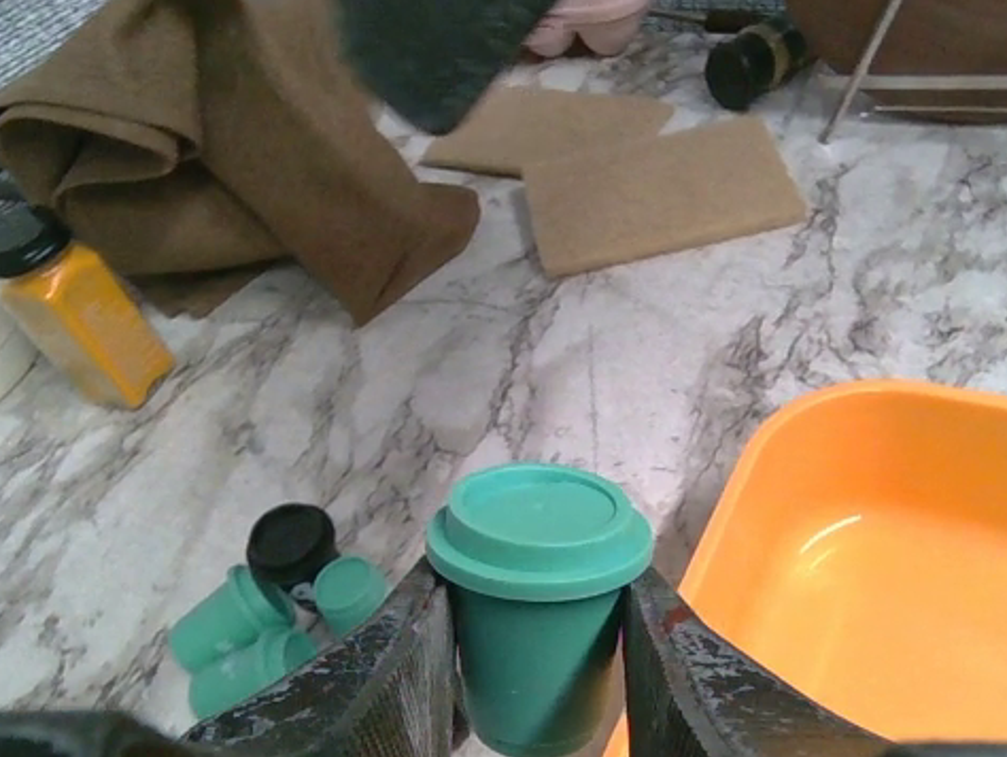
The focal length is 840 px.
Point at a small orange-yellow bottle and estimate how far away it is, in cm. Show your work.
Pixel: (60, 292)
Edge pixels: (32, 339), (112, 275)
Size in pixels = √((112 - 32)² + (339 - 275)²) = 102 px
Actual size ≈ 5.3 cm
Distance from the camera = focal length · actual size / size in pixels = 840 · 5.3 / 102 = 43.6 cm
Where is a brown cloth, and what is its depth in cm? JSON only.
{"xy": [198, 132], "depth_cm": 40.8}
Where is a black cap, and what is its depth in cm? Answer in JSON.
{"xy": [18, 239], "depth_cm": 39.4}
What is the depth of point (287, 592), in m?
0.33
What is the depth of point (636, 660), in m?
0.12
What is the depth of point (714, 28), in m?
0.62
